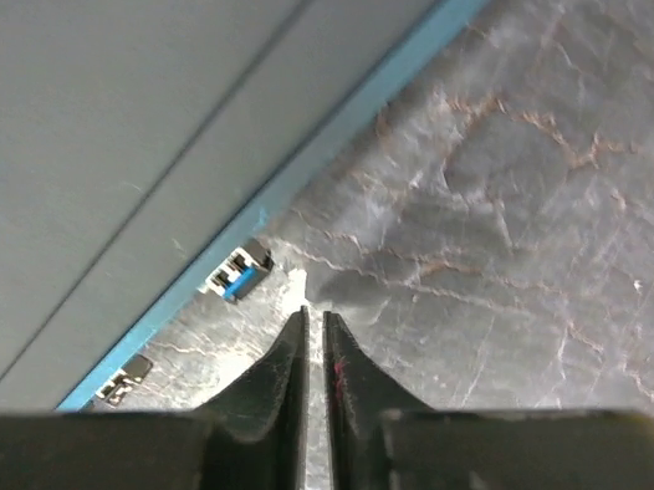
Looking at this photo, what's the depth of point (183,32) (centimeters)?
8.6 centimeters
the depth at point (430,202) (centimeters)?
14.1 centimeters
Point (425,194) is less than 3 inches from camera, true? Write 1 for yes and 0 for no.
0
